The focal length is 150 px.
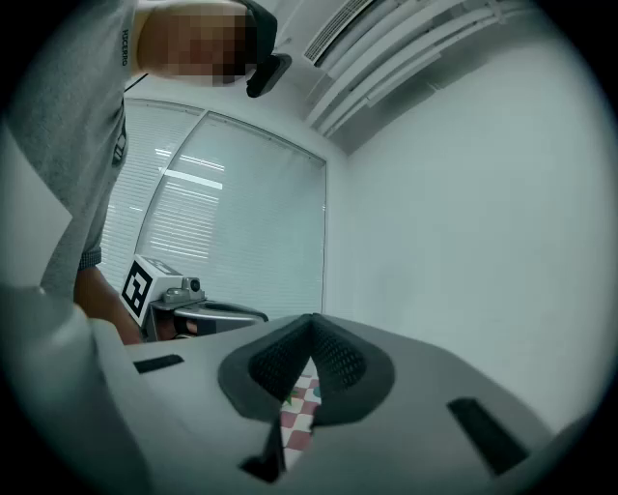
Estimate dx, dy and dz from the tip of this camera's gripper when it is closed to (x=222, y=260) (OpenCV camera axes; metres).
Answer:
(-0.436, 0.028, 0.568)

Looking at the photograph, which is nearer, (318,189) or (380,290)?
(380,290)

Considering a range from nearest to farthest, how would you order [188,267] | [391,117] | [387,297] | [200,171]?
[188,267] → [200,171] → [387,297] → [391,117]

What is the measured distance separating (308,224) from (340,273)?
1.356 feet

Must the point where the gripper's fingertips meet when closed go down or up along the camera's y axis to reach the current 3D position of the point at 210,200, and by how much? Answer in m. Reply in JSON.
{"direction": "up", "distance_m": 0.291}

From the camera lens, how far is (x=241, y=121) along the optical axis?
2.738 ft

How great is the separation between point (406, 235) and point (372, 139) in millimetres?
994

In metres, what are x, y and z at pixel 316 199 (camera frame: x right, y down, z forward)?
(0.045, -0.336, 1.070)

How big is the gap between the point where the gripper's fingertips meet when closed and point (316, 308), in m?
0.869

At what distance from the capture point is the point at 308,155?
1140 millimetres

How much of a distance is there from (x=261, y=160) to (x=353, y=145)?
1.055 meters

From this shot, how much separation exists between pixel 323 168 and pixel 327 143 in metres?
0.360

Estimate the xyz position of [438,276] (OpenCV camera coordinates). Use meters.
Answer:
(0.667, 0.169, 0.607)

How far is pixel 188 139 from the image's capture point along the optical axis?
645 mm

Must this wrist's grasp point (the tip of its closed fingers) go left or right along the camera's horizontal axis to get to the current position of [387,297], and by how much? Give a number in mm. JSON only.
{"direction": "right", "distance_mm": 499}

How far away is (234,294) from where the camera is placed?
2.204 ft

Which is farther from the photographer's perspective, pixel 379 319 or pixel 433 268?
pixel 379 319

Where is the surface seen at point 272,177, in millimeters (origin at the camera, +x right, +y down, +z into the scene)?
(-252, -451, 919)

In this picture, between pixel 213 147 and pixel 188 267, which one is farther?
pixel 213 147

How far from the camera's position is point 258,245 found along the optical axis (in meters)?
0.789

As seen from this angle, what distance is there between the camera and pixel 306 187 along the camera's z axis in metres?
1.048

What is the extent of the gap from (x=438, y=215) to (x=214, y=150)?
138.7 cm

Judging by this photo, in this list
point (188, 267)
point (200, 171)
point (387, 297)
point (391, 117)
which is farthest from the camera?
point (391, 117)

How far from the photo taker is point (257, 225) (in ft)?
2.646

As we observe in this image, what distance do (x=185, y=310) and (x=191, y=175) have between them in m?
0.881

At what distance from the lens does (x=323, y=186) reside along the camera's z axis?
114.4 centimetres

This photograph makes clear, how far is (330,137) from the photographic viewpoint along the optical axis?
4.396ft
